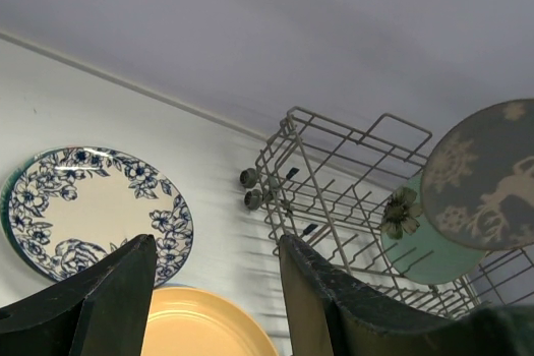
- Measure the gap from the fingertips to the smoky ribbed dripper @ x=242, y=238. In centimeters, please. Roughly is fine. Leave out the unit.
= not in view
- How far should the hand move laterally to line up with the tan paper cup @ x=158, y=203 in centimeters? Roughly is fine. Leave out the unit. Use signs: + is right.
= can't see any tan paper cup
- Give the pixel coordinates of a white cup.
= white cup not visible
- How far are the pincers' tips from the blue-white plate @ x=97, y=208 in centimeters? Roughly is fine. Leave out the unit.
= 36
